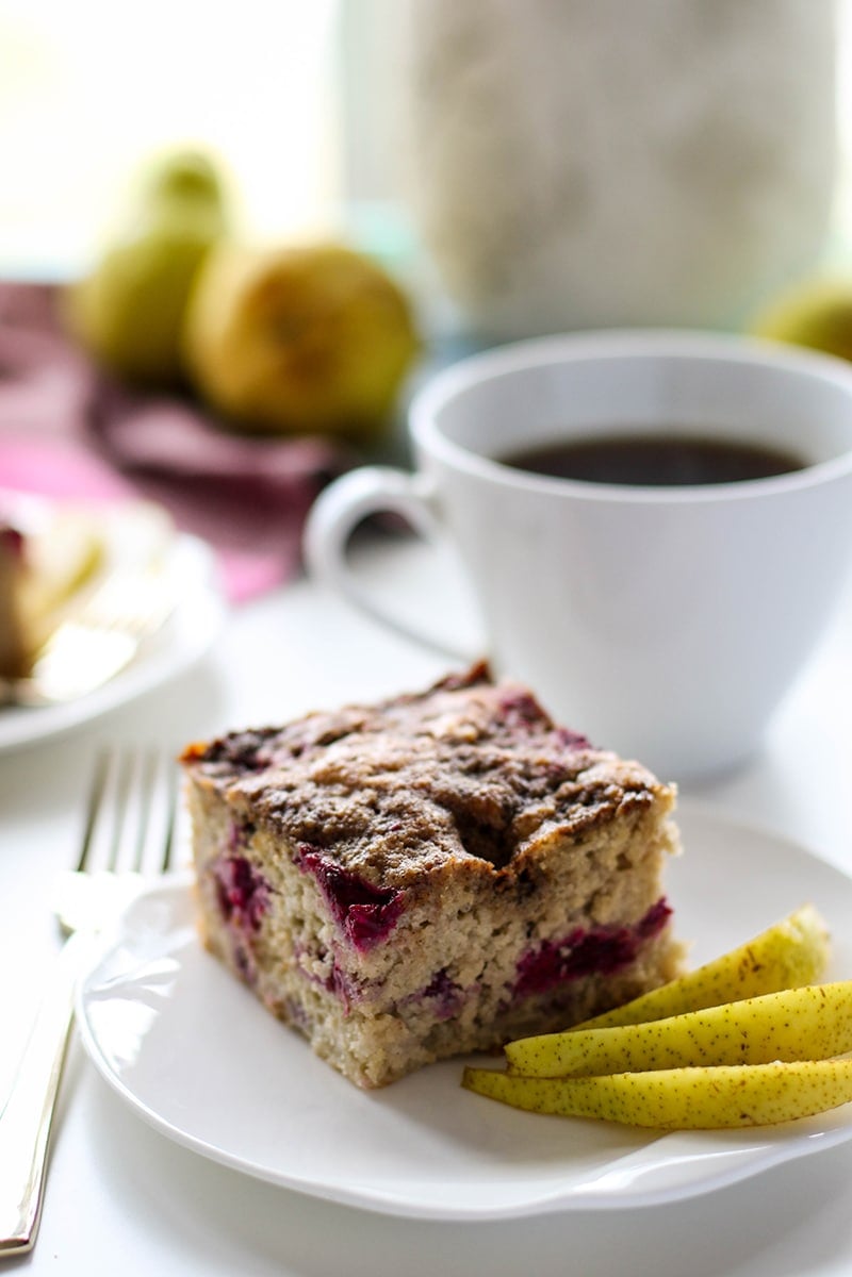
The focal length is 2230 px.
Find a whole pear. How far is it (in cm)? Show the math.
Position in the image: (299, 338)
Edges: (186, 315), (409, 364)
Apparent span = √((409 − 186)² + (364 − 315)²) = 228 px
Actual span ≈ 6.2 cm
Depth = focal length × actual span ÷ apparent span = 2230 × 6.2 ÷ 228 = 60.6 cm
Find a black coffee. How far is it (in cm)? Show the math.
Position in the image: (654, 460)
Edges: (501, 458), (805, 462)
Apparent span = √((805 − 501)² + (462 − 458)²) = 304 px
Actual span ≈ 6.6 cm
Depth = focal length × actual span ÷ apparent span = 2230 × 6.6 ÷ 304 = 48.4 cm
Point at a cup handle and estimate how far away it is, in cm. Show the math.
Position in the image: (344, 523)
Edges: (349, 471), (441, 656)
Apparent span = √((441 − 349)² + (656 − 471)²) = 207 px
Actual span ≈ 4.5 cm
Depth = focal length × actual span ÷ apparent span = 2230 × 4.5 ÷ 207 = 48.5 cm
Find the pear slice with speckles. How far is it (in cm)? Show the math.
Position in the image: (737, 973)
Edges: (578, 1027), (826, 934)
Apparent span = √((826 − 578)² + (1027 − 934)²) = 265 px
Actual span ≈ 4.5 cm
Depth = focal length × actual span ÷ apparent span = 2230 × 4.5 ÷ 265 = 37.9 cm
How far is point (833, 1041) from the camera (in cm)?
36.2
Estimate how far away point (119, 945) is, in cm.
39.7
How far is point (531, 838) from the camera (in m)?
0.381
